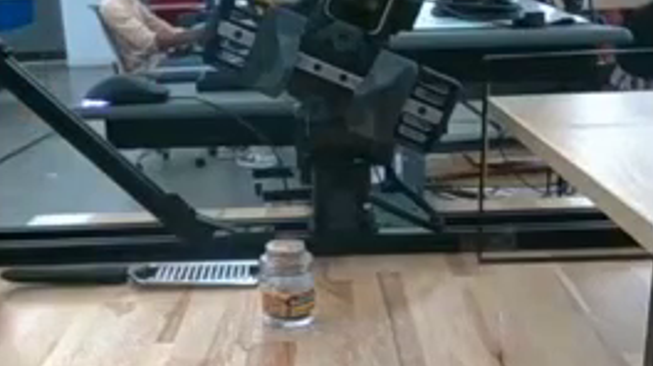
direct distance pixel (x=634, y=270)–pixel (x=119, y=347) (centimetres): 43.5
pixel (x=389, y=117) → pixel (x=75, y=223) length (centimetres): 40.6
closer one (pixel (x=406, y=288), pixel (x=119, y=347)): pixel (x=119, y=347)
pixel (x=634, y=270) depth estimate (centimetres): 69.9
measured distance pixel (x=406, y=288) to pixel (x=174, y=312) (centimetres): 19.3
